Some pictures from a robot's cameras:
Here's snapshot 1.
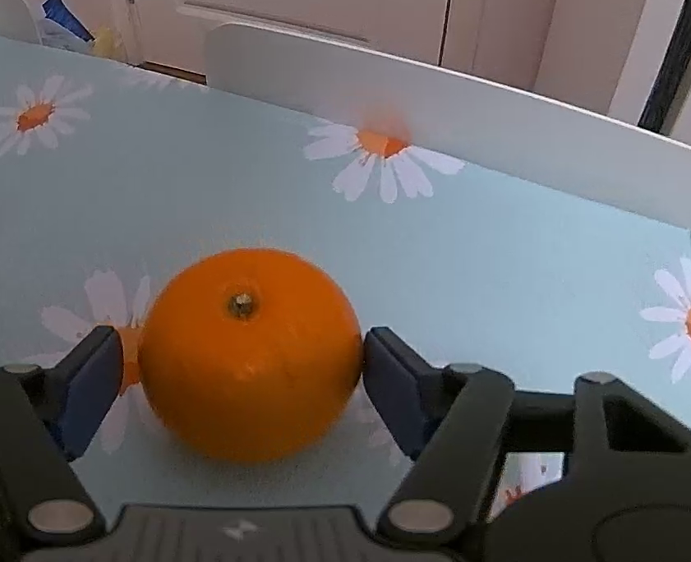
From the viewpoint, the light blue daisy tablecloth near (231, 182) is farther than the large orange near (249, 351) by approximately 10.2cm.
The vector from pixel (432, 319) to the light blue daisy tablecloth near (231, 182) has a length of 9.0cm.
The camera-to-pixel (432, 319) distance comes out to 19.6cm.
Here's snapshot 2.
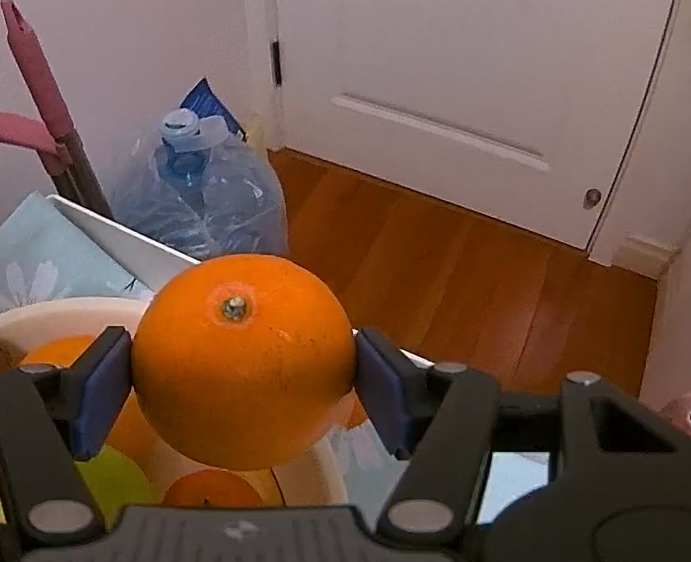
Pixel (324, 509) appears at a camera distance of 6.3cm.
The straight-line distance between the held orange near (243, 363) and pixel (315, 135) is 132.2cm.
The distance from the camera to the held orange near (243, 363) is 12.2cm.
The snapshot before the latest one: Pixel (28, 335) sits 18.1cm from the camera.
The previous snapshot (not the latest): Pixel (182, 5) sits 127.9cm from the camera.
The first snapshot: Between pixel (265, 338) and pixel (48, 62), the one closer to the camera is pixel (265, 338).
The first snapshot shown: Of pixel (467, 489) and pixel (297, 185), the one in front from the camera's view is pixel (467, 489).
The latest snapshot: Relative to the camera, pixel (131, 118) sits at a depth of 100.1cm.
